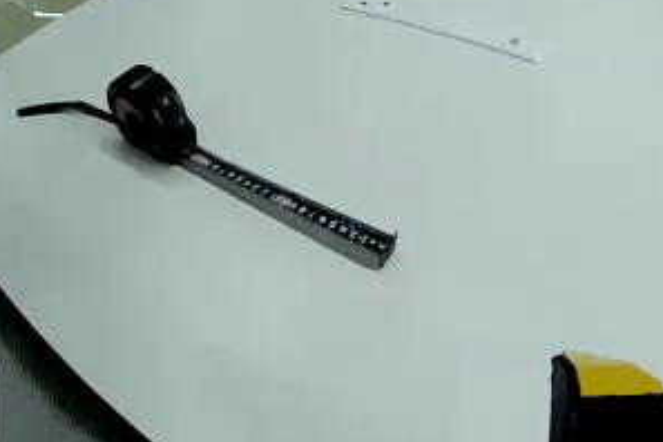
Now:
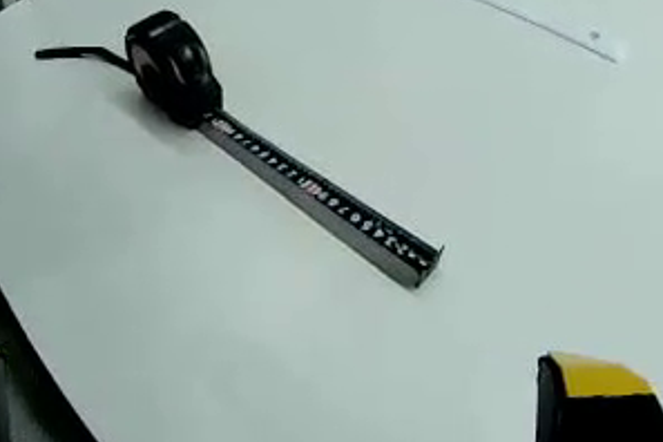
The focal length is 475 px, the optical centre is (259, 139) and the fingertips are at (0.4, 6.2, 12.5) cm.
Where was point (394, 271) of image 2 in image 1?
[359, 257]
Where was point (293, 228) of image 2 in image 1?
[271, 237]
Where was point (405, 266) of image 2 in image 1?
[368, 252]
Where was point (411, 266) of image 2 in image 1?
[373, 251]
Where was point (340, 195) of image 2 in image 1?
[307, 203]
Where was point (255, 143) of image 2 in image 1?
[230, 171]
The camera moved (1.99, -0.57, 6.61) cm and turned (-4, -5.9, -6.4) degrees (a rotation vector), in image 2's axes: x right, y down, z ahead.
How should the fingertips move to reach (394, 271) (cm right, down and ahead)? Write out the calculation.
Match in image 1: (359, 257)
Lens distortion: small
Corrected for the turn = (359, 257) rotated by (4, 5.9, 6.4) degrees = (397, 238)
Parallax in y = 238 - 271 = -33 px
Pixels from centre = 238 - 139 = 99 px
Depth = (focal length × move down - pixels from centre × move ahead) / parallax = (475 × (-0.57) - 99 × 6.61) / (-33) = (-270.75 - 654.39) / (-33) = -925.14 / (-33) = 28.0 cm
Right of the camera ≈ 8.4 cm
Down from the camera ≈ 8.2 cm
Offset = (right, down, depth) - fingertips = (8.4, 8.2, 28.0) - (0.4, 6.2, 12.5) = (8.0, 2.0, 15.5) cm
Would closing now pinch that exact spot? no
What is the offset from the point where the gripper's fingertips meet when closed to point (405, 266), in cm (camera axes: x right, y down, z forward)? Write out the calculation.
Match in image 1: (368, 252)
Lens distortion: too large to triangulate
Depth ≈ 27.4 cm
Right of the camera ≈ 8.9 cm
Down from the camera ≈ 7.8 cm
Offset = (right, down, depth) - fingertips = (8.9, 7.8, 27.4) - (0.4, 6.2, 12.5) = (8.5, 1.6, 14.9) cm
Would closing now pinch that exact spot? no
